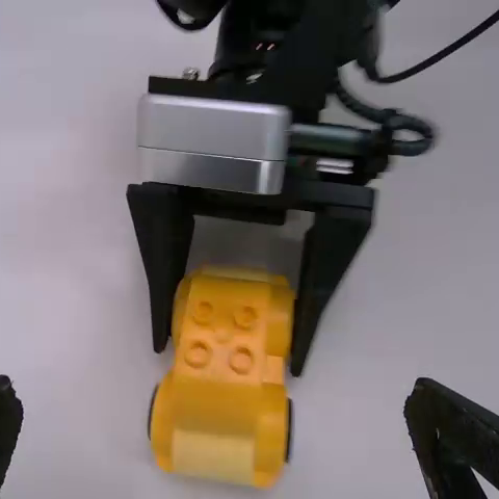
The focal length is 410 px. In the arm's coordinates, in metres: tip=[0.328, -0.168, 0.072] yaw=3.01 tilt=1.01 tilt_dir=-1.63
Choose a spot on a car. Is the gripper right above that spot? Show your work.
Car: pixel (231, 359)
Where the gripper would land: (232, 439)
Error right in the image ≈ 0.001 m
Error up in the image ≈ 0.028 m
Image right, in the arm's axes = (cos(yaw), sin(yaw)) = (cos(3.01), sin(3.01)) = (-0.991, 0.131)
Image up, in the arm's axes = (-sin(yaw), cos(yaw)) = (-0.131, -0.991)
Move = error right × image right + error up × image up = 0.001 × (-0.991, 0.131) + 0.028 × (-0.131, -0.991) = (-0.005, -0.028) m
New position = tip + move = (0.328, -0.168) + (-0.005, -0.028) = (0.323, -0.196) m
Distance to move = √((-0.005)² + (-0.028)²) = 0.028 m
Lined up (within 0.02 m)? 0.028 ≥ 0.02, so no
